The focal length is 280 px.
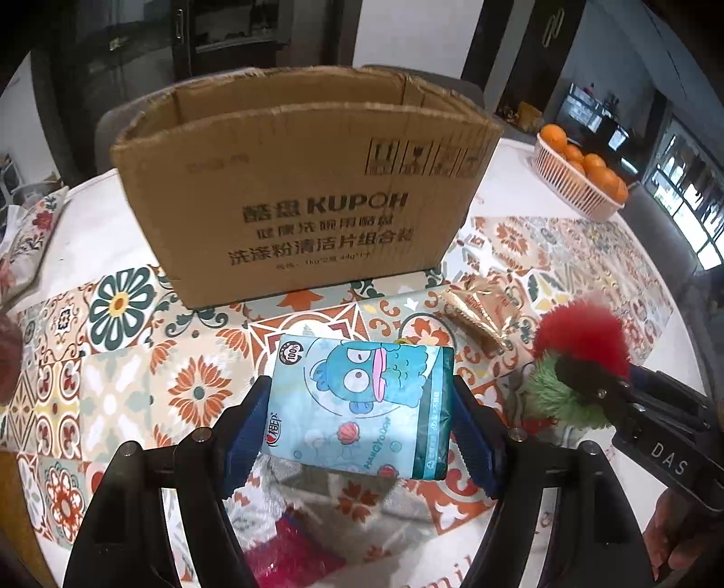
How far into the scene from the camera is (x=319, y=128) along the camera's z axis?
0.364 ft

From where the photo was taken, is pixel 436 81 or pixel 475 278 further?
pixel 436 81

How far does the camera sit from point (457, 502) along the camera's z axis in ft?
0.516

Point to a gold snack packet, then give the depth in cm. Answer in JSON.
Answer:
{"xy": [479, 311], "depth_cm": 20.3}

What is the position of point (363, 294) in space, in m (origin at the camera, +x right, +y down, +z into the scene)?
(0.004, -0.012, 0.239)

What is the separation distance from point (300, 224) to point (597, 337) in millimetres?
183

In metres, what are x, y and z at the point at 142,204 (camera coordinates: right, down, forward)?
(-0.115, -0.055, 0.107)

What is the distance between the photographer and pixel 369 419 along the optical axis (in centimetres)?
9.2

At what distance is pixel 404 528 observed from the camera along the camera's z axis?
145 millimetres

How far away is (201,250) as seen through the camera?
152mm

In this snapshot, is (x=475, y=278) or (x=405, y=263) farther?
(x=475, y=278)

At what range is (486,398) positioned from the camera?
7.97 inches

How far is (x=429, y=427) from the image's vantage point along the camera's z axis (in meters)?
0.088

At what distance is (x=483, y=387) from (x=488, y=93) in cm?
301.6

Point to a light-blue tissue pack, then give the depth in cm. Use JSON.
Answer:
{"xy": [366, 407], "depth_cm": 9.4}

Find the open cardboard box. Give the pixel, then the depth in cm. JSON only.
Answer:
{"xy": [312, 217], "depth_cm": 16.1}

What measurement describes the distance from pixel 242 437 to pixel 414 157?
6.20 inches

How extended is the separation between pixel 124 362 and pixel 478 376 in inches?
11.94

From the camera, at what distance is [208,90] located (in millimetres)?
159

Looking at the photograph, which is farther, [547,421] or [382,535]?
[547,421]

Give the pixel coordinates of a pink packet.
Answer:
(294, 556)
